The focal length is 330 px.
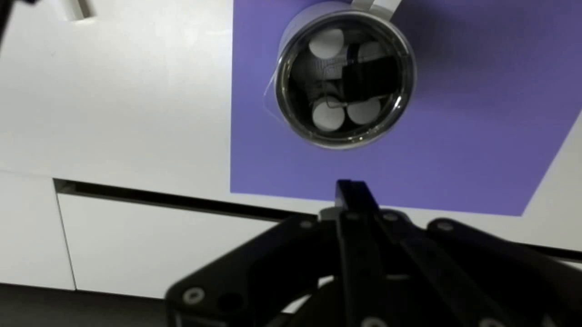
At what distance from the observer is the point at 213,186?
0.357 meters

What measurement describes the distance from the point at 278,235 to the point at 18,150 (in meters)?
0.350

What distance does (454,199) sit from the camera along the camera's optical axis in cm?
36.5

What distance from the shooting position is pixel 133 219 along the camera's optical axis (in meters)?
0.380

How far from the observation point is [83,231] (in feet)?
1.269

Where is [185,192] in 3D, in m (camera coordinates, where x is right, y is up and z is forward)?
(-0.116, -0.030, 0.361)

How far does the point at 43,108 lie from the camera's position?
312 mm

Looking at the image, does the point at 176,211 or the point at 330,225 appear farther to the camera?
the point at 176,211

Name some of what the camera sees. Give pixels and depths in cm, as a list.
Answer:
- lid [309, 74]: 21.0 cm

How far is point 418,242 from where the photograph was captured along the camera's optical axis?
0.340 ft

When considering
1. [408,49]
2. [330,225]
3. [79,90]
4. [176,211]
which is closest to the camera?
[330,225]

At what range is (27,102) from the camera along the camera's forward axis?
310 millimetres

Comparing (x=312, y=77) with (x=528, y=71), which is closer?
(x=312, y=77)

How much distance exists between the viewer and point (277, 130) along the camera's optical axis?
1.060ft

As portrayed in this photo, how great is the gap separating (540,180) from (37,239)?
56.8cm

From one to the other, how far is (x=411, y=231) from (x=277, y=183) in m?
0.244

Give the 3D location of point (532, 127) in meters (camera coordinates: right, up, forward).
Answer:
(0.232, 0.036, 0.324)

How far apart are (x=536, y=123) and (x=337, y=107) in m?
0.231
